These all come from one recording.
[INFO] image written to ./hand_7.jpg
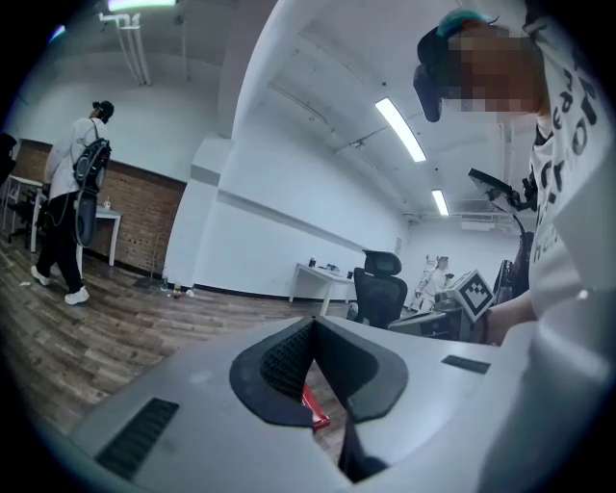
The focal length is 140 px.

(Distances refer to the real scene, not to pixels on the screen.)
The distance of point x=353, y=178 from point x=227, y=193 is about 254 centimetres.
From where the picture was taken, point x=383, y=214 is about 375 centimetres away.
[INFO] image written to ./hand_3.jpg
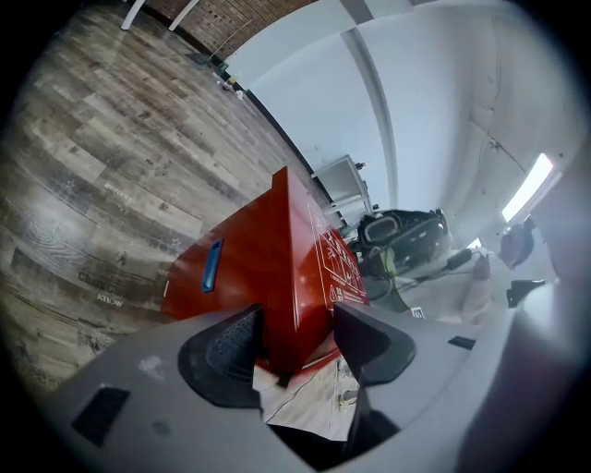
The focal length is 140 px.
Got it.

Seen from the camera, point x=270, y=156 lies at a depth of 129 centimetres.
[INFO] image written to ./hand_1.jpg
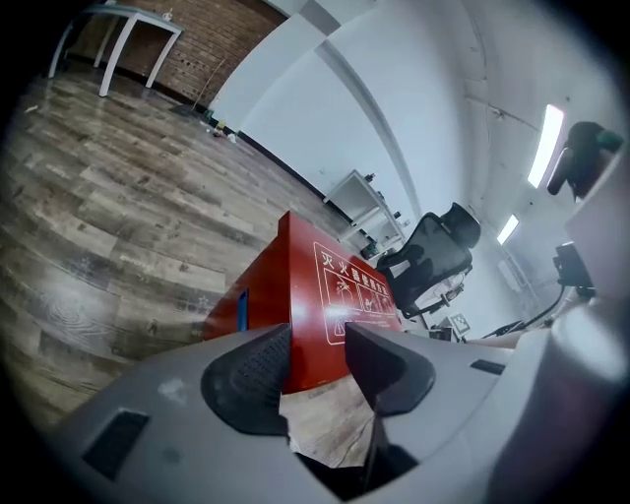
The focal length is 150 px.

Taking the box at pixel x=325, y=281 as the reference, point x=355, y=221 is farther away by 294 centimetres.
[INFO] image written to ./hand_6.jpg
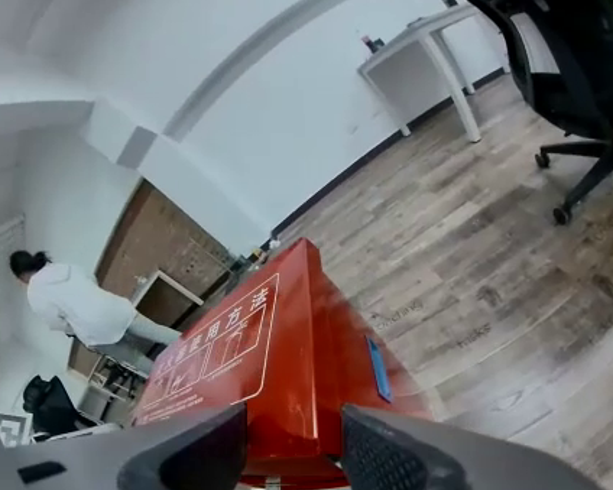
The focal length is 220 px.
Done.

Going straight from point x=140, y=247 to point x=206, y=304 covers 105 centimetres.
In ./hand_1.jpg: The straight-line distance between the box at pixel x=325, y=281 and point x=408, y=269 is 105 centimetres.
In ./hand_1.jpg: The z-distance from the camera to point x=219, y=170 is 90 centimetres.
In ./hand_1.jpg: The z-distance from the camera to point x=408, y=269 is 100 centimetres.
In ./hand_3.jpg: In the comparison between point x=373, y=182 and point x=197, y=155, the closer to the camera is point x=197, y=155.
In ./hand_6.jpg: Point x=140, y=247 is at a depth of 221 centimetres.
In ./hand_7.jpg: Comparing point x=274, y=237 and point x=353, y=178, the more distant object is point x=353, y=178.
